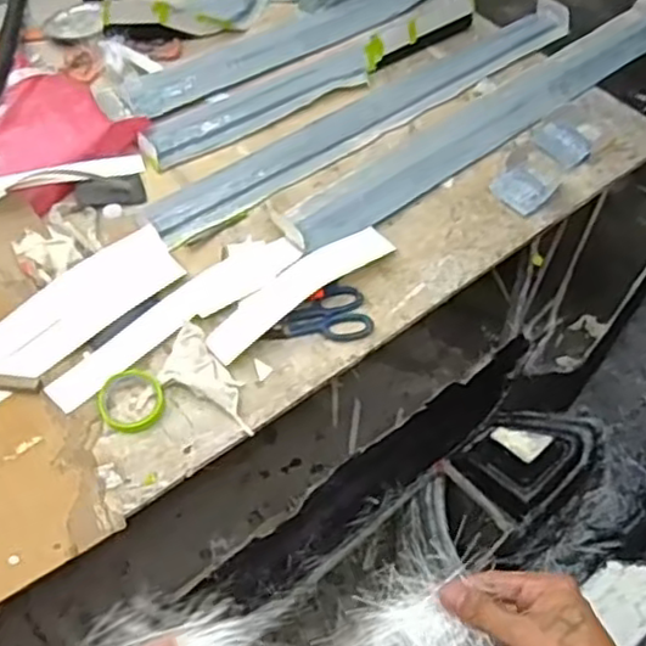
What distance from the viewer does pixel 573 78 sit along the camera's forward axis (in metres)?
1.519

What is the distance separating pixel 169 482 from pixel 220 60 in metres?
0.918

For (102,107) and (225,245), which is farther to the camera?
(102,107)

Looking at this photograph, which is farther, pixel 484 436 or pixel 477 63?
pixel 477 63

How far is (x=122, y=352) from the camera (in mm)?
1157

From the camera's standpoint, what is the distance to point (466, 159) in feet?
4.557

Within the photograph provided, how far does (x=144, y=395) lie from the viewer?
1.122m

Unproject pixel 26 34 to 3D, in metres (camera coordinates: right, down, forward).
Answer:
(-0.604, -0.588, 1.621)

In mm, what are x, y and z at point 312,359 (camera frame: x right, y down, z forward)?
(-15, 55, 1159)

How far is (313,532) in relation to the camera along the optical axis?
1276 millimetres

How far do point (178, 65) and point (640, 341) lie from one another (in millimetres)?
1037

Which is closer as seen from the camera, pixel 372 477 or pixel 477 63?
pixel 372 477

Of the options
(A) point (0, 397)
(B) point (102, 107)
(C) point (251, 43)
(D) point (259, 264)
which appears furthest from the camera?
(C) point (251, 43)

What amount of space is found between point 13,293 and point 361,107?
2.371 feet

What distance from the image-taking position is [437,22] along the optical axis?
1.601 metres

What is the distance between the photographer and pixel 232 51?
5.222ft

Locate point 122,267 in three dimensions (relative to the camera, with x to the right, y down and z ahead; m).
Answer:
(-0.312, -0.087, 1.226)

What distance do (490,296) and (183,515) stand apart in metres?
0.854

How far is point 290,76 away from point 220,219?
37.9 cm

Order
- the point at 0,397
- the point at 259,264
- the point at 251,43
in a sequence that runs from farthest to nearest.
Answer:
the point at 251,43
the point at 259,264
the point at 0,397

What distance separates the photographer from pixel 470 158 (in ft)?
4.564

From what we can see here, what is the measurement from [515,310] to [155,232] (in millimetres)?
700

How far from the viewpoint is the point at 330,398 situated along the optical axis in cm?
173.2
